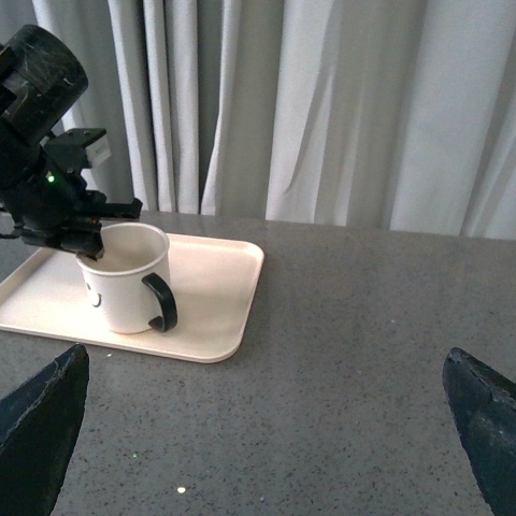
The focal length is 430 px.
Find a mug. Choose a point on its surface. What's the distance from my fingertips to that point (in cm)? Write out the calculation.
Where the fingertips would meet: at (265, 359), depth ≈ 10.0 cm
Mug: at (127, 282), depth ≈ 40.7 cm
Ahead = object depth − fingertip depth = 40.7 − 10.0 = 30.7 cm
Right of the fingertips ≈ -10.7 cm
Down from the fingertips ≈ -0.4 cm
Total distance = √(ahead² + right² + down²) = √(30.7² + (-10.7)² + (-0.4)²) = 32.5 cm
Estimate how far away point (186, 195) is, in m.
0.689
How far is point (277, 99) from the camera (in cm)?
57.8
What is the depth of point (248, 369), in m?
0.417
